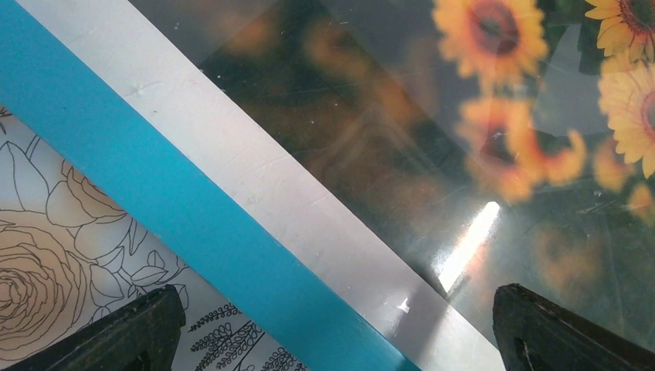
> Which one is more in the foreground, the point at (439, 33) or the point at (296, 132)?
the point at (296, 132)
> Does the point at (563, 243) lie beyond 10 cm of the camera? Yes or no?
yes
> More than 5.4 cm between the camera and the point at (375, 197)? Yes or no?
yes
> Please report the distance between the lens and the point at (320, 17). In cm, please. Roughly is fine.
11 cm
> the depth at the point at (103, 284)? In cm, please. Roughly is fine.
10 cm
